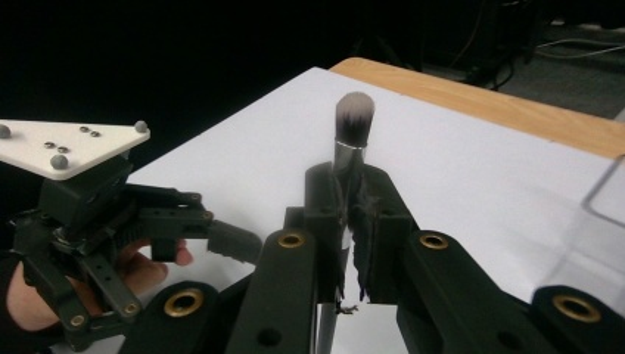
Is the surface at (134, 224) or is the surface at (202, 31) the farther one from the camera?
The surface at (202, 31).
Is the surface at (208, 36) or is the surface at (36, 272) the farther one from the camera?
The surface at (208, 36).
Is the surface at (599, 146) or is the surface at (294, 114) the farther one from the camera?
The surface at (294, 114).
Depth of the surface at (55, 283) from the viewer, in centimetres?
16.1cm.
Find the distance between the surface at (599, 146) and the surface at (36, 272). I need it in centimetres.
51.1cm.
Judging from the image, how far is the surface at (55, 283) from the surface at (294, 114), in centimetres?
37.9cm.
